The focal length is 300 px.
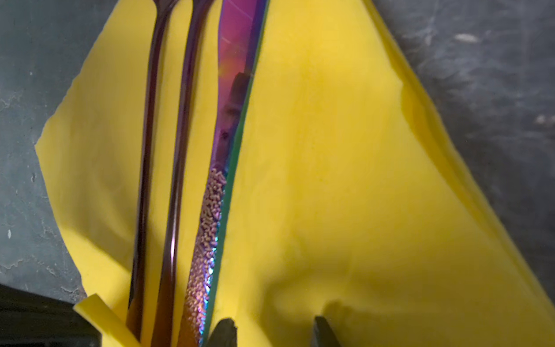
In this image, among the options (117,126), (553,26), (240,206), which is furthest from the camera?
(117,126)

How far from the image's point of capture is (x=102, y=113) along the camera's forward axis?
15.1 centimetres

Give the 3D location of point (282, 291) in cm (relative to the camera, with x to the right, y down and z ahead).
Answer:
(0.1, 3.8, 10.2)

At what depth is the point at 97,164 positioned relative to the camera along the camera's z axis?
158 mm

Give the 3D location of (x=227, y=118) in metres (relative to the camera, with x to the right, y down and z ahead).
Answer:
(-0.018, -0.019, 0.107)

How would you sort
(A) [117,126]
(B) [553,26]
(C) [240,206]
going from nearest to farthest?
1. (B) [553,26]
2. (C) [240,206]
3. (A) [117,126]

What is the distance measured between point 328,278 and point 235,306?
0.043 metres

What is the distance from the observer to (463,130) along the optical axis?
0.073 m

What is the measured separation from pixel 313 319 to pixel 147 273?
3.50 inches

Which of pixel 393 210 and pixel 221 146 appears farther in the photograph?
pixel 221 146

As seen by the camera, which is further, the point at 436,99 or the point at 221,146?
the point at 221,146

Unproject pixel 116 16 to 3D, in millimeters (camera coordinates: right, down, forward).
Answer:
(-77, -70, 139)

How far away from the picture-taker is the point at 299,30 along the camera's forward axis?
0.091 metres

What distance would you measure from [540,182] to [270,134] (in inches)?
2.79

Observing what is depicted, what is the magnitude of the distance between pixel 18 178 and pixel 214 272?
20.8 cm

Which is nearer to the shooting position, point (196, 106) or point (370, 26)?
point (370, 26)

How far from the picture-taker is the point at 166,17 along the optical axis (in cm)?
12.1

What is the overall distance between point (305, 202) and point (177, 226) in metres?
0.062

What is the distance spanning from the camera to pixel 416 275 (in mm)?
80

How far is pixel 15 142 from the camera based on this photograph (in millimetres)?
222

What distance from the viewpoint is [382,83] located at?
0.263ft

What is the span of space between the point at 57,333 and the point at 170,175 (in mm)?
65

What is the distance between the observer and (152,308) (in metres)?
0.143
